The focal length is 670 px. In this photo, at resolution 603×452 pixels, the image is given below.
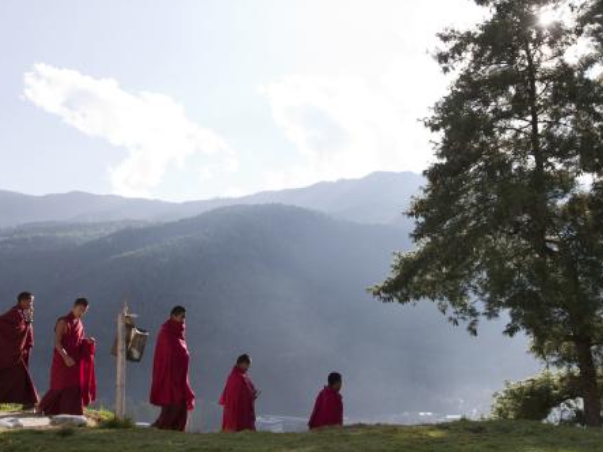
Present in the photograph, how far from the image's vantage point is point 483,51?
19.8m

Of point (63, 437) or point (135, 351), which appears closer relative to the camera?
point (63, 437)

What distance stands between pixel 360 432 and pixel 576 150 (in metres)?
9.95

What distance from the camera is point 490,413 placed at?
21332mm

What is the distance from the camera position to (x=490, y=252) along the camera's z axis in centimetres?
1844

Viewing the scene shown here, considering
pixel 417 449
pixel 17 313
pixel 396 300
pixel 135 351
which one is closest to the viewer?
pixel 417 449

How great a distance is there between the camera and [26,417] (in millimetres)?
14760

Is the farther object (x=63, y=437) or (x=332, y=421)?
(x=332, y=421)

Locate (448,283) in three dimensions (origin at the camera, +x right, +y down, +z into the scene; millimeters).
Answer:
(4362, 1675, 19558)

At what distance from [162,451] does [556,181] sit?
12.4 m

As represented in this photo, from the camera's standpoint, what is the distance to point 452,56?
2067 cm

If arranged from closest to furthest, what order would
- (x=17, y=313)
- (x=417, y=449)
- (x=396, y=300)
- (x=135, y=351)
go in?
(x=417, y=449), (x=135, y=351), (x=17, y=313), (x=396, y=300)

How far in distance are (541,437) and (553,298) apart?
521 cm

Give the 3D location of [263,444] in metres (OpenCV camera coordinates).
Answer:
(-0.59, 3.55, 11.21)

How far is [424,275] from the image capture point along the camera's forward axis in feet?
65.0

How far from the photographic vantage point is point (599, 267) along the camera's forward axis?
17316 mm

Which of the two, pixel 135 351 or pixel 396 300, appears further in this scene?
pixel 396 300

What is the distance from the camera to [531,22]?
1938 centimetres

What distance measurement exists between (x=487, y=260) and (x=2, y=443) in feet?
41.9

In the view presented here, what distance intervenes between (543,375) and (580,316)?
4734 millimetres

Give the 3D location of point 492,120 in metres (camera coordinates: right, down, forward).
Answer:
(5.66, -3.13, 19.35)

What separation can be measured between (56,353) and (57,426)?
3326 mm

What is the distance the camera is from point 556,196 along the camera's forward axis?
695 inches
